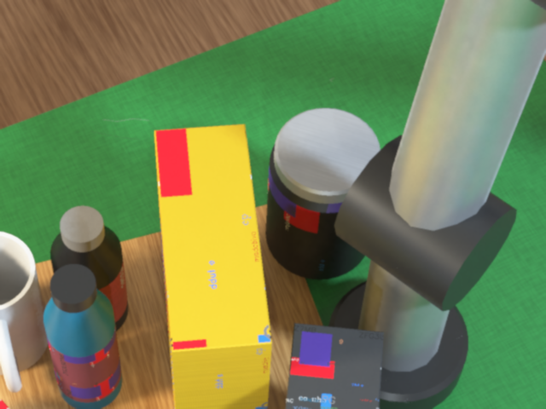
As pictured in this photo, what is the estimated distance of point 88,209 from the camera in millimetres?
986

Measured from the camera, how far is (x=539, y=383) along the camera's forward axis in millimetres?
1067

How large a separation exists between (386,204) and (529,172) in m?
0.32

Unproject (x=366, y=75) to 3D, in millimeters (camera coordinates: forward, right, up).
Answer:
(1218, 81, 112)

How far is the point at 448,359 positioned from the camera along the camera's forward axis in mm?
1035

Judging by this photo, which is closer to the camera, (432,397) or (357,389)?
(357,389)

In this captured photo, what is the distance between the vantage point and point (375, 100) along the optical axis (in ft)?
3.95

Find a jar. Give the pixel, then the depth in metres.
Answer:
(315,190), 1.003 metres

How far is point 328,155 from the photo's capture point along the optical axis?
1019mm

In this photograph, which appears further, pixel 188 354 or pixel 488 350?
pixel 488 350

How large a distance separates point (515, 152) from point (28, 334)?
1.422 feet

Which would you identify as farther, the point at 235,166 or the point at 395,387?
the point at 395,387

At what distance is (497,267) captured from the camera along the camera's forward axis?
1.12 metres

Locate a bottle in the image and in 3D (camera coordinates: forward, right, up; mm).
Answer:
(82, 339), at (949, -128, -91)

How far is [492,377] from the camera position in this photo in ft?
3.50

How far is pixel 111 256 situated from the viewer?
39.40 inches

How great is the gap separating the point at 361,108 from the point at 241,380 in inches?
14.68

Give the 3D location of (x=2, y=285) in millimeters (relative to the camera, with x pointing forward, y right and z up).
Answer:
(1066, -205, -62)

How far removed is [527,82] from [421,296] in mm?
203
